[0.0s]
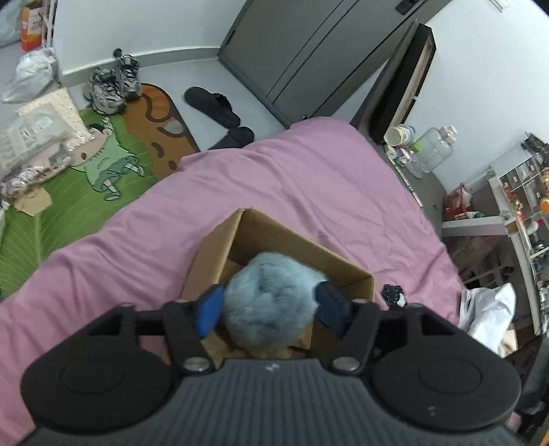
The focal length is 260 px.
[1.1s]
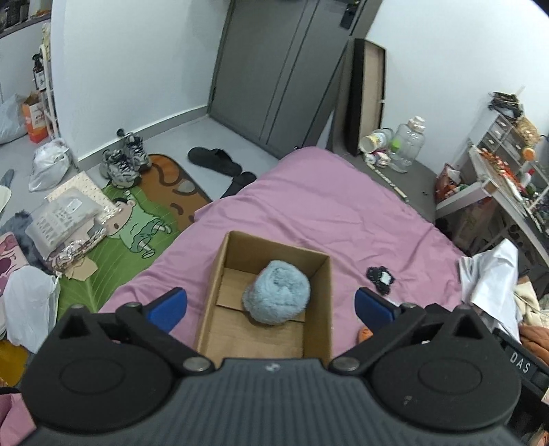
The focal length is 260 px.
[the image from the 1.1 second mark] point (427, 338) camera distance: 8 cm.
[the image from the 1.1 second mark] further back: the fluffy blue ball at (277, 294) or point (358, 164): Point (358, 164).
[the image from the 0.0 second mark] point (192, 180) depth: 31 cm.
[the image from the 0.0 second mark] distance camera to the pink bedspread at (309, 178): 40 cm.
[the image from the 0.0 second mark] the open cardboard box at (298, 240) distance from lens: 23 cm.
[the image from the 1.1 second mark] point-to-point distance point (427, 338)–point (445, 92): 115 cm.
